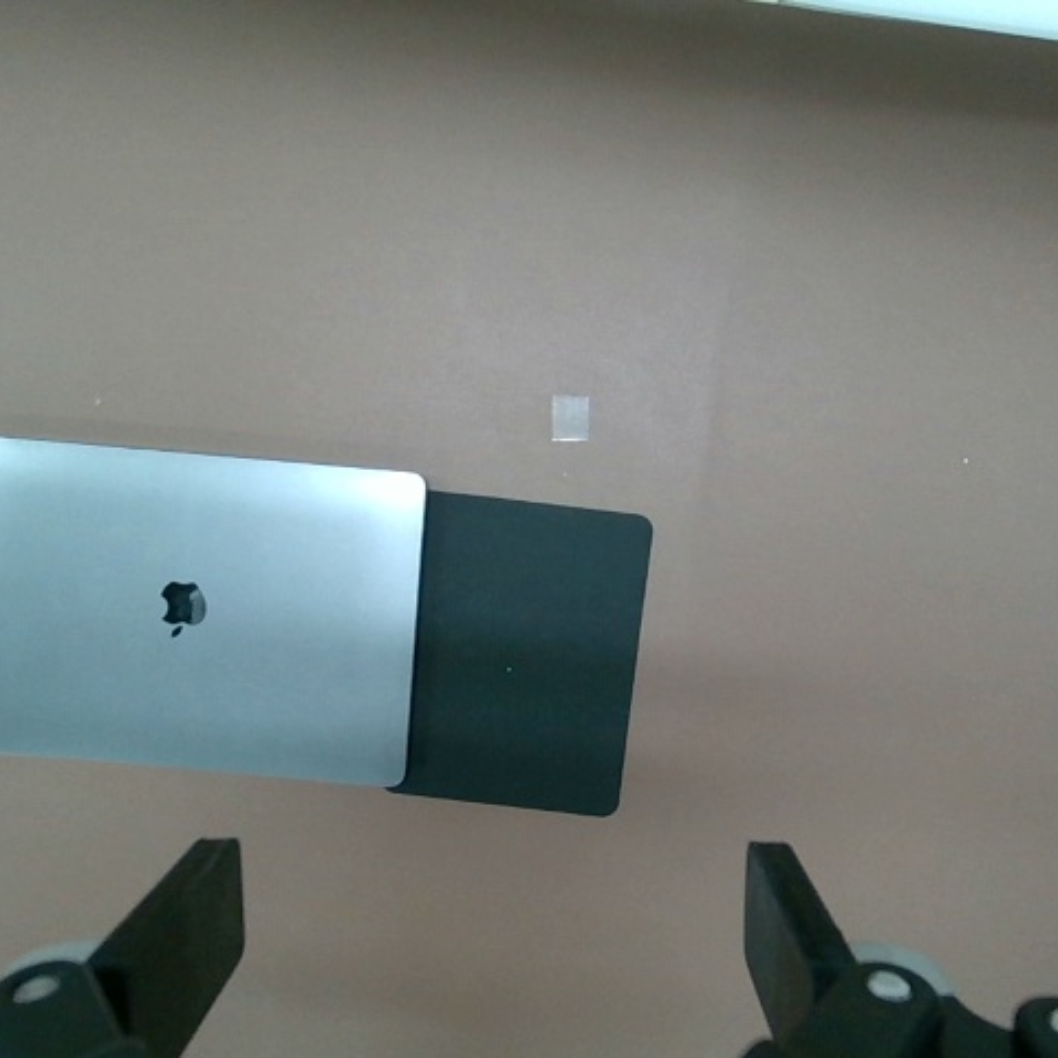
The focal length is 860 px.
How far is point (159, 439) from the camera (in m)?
0.566
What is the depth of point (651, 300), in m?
0.559
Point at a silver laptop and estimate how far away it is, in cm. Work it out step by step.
Position in the image: (173, 607)
Edge pixels: (172, 765), (200, 455)
Apparent size = √((200 - 172)² + (765 - 455)²) = 311 px
True size ≈ 20.7 cm
Depth = focal length · true size / apparent size = 860 · 20.7 / 311 = 57.2 cm
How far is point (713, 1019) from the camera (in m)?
0.591
